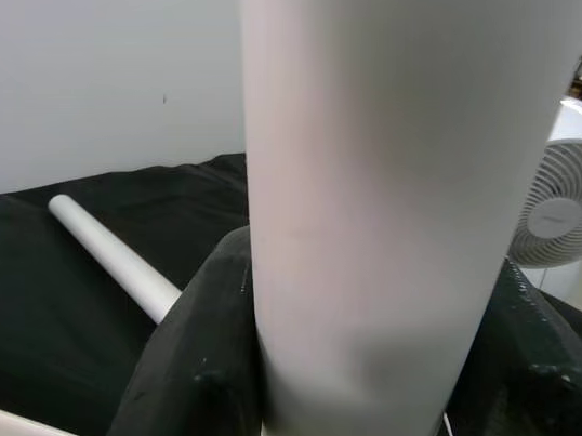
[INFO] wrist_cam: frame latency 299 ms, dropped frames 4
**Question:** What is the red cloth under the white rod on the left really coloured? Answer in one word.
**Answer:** Black

**Question:** Tell me the distance from the camera to the spot at pixel (560, 237). Give it in m.
**Answer:** 0.608

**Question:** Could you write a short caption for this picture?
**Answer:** A large white cylinder is held up close to the camera above a black cloth.

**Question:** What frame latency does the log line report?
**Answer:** The log line reports a frame latency of 299 ms.

**Question:** how far away is the fan at (573, 210) from the camera in this shot
Give it in m.
**Answer:** 0.580

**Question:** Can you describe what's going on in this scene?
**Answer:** A smooth white cylinder fills the middle of the view, with dark gripper fingers on either side of it. Behind it, a white rod lies on black fabric in front of a plain pale wall. Part of a white fan can be seen at the right edge.

**Question:** If you measured straight from the fan at (573, 210) to the spot at pixel (488, 334) with a ruler, what would you get? Give it in m.
**Answer:** 0.629

**Question:** what is distance of the spot at pixel (497, 3) to the camera
Give it in m.
**Answer:** 0.046

